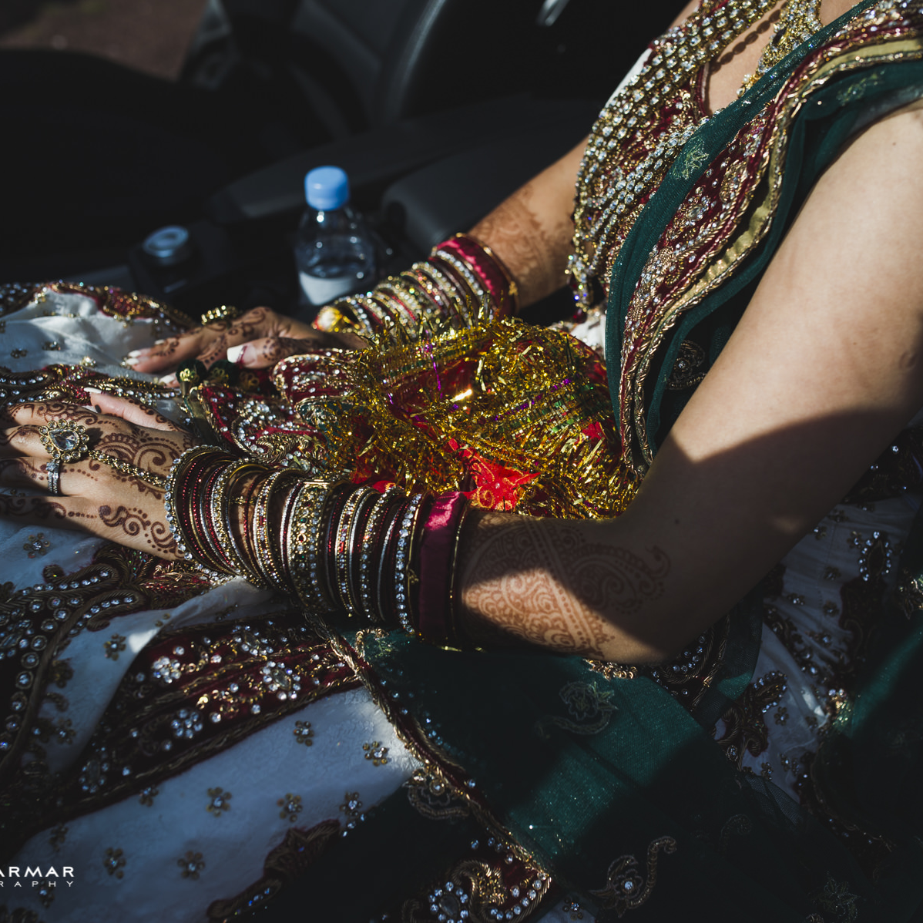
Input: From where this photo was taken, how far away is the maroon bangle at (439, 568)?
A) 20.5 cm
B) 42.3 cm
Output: B
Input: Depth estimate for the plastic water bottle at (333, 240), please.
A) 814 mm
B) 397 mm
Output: A
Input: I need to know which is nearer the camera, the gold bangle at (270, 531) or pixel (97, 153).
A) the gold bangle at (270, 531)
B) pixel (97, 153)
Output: A
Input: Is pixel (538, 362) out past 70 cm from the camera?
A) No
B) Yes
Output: A
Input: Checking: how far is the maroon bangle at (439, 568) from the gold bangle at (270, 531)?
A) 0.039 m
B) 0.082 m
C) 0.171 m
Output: B
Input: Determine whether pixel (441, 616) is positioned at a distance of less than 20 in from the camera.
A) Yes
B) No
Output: A
